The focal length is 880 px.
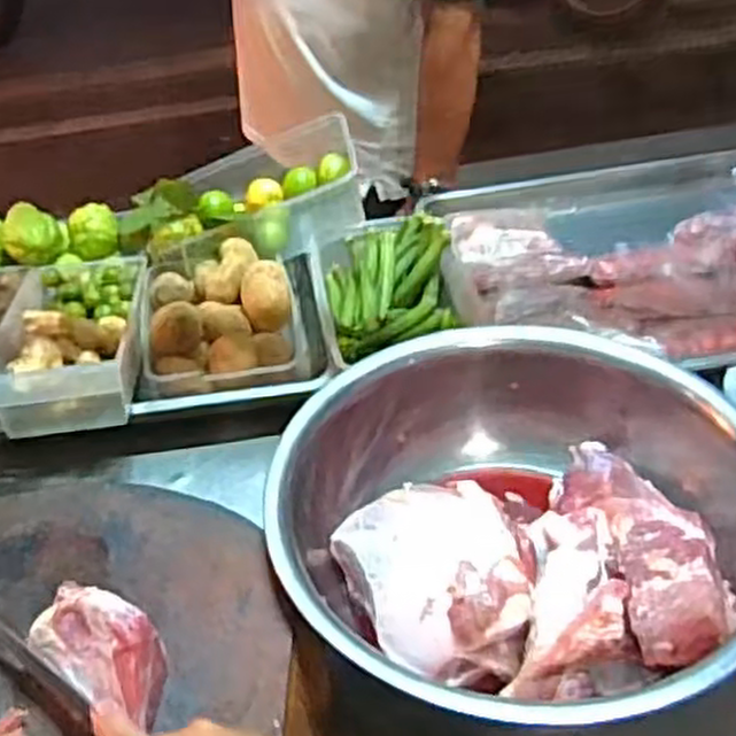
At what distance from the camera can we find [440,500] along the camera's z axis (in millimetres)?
674

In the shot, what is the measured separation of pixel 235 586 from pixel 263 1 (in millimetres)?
878

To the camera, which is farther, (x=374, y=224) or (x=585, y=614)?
(x=374, y=224)

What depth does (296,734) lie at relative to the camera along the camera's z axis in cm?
55.2

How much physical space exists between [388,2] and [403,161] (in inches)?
8.37

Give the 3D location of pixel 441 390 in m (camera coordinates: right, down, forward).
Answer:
(0.064, 0.021, 0.775)

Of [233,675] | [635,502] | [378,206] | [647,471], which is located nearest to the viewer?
[233,675]

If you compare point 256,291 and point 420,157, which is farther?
point 420,157

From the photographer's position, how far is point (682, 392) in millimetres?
708

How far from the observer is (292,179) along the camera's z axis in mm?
1069

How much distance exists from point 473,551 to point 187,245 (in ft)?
1.69

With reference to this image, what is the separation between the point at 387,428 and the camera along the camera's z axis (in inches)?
30.38

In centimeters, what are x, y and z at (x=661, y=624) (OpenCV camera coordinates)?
(18.9, 16.5, 56.0)

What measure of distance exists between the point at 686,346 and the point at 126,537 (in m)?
0.55

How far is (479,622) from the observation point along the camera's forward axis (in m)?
0.59

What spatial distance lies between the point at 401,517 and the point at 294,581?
0.11 m

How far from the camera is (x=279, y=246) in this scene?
1.02 meters

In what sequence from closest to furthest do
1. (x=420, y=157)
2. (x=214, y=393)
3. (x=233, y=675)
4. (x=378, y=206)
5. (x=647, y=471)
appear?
(x=233, y=675) → (x=647, y=471) → (x=214, y=393) → (x=420, y=157) → (x=378, y=206)

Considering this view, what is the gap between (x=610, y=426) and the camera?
823 millimetres

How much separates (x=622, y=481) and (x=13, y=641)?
0.47m

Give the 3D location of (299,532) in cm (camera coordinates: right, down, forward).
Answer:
(-5.2, 12.3, 65.2)

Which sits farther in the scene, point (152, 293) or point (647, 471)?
point (152, 293)

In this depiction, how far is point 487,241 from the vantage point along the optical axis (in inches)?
41.00
